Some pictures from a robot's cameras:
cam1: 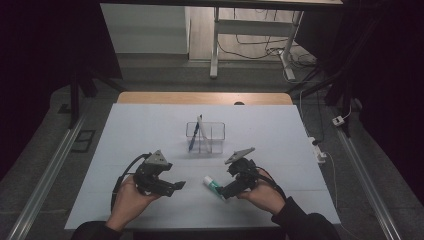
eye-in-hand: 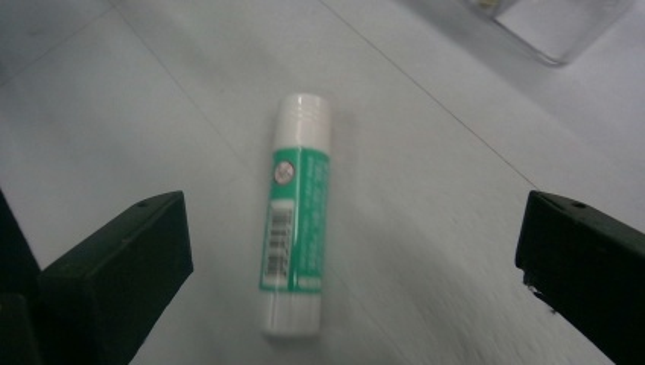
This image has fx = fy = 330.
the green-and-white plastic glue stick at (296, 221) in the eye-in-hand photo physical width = 23 millimetres
